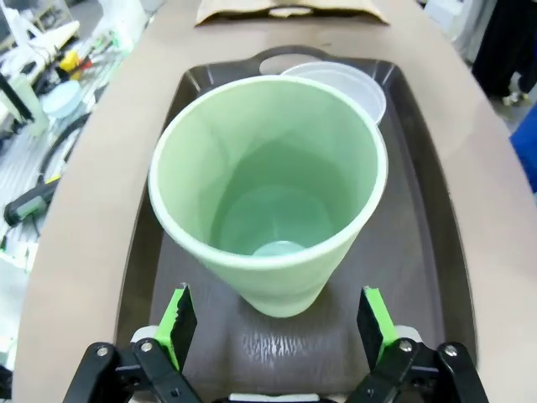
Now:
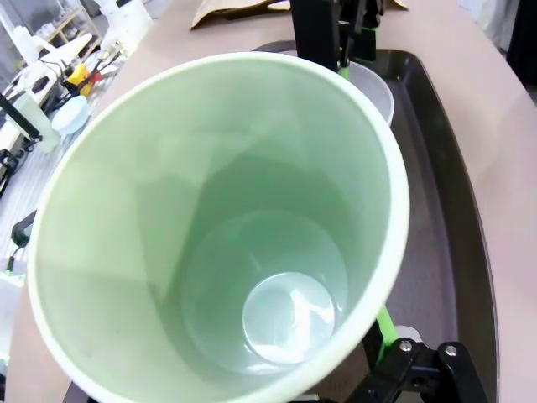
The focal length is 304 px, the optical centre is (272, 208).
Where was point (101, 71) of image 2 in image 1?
[92, 59]
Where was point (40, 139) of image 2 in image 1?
[33, 121]
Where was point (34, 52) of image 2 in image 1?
[25, 35]
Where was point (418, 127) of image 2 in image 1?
[399, 122]
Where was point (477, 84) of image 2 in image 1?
[446, 92]
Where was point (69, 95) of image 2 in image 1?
[58, 80]
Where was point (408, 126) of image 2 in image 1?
[391, 122]
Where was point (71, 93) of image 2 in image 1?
[61, 79]
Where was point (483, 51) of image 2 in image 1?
[453, 65]
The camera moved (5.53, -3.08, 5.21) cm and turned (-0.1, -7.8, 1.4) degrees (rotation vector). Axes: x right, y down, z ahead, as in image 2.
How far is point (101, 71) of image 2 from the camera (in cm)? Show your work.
In image 1: (92, 59)
Lens distortion: too large to triangulate
Depth ≈ 71.9 cm
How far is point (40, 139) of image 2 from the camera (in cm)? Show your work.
In image 1: (33, 121)
Lens distortion: too large to triangulate
Depth ≈ 55.1 cm
